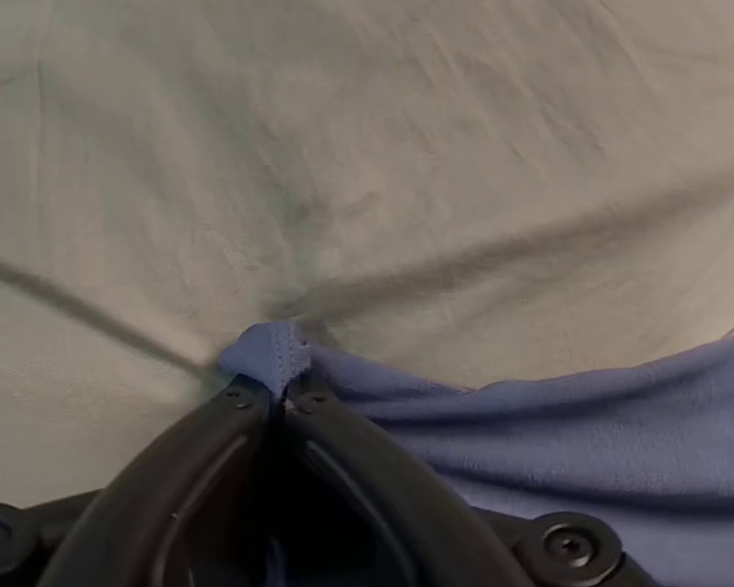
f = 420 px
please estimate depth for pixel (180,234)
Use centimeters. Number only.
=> 9.5
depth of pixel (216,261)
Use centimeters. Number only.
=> 9.6
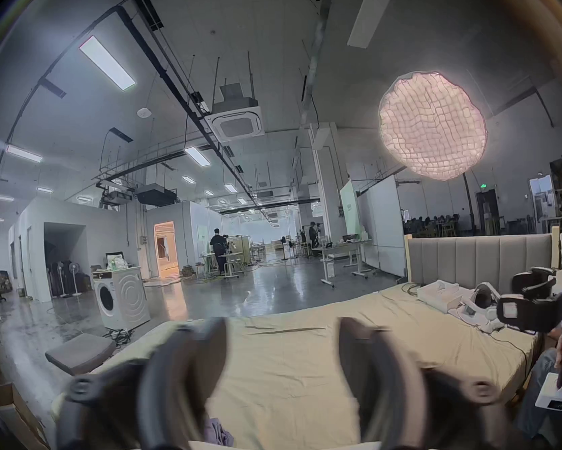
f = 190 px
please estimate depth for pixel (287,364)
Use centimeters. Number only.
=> 61.3
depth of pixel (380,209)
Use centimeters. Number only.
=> 341.3
